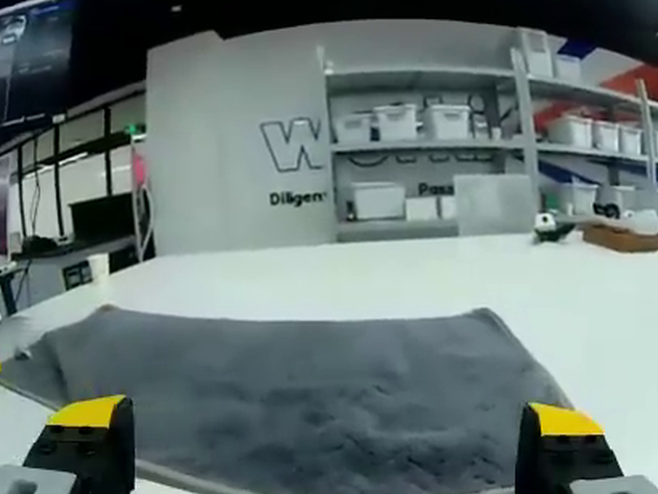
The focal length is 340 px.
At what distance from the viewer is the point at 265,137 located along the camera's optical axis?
284.3 cm

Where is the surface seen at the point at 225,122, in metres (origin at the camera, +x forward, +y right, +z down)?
(2.810, -0.921, -1.124)

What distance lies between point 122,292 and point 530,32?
3123 millimetres

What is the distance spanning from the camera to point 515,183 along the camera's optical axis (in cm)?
154.6

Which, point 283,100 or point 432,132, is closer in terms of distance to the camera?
point 432,132

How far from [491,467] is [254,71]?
10.510 ft

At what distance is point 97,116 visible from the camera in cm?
333.5

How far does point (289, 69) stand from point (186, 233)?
175.7cm

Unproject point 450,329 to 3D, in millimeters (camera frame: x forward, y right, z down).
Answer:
(421, 161, 109)

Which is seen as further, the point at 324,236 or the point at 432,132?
the point at 324,236

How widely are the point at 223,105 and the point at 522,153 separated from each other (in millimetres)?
2757

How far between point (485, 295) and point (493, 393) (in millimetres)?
328

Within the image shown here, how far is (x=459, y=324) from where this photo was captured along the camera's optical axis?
43.1 cm

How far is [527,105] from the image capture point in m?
2.047

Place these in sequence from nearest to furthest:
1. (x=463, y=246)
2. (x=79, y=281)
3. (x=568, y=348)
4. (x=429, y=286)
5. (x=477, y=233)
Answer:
(x=568, y=348), (x=429, y=286), (x=463, y=246), (x=477, y=233), (x=79, y=281)

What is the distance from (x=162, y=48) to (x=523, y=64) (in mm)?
3199

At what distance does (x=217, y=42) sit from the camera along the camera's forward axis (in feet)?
8.612

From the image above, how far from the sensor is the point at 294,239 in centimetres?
298.5

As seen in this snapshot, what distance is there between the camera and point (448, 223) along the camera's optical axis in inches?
92.69

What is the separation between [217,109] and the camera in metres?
2.738

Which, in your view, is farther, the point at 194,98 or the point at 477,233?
the point at 194,98

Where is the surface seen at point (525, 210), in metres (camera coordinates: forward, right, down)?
(1.521, 1.004, -0.186)

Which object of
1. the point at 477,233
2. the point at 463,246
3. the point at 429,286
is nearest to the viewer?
the point at 429,286
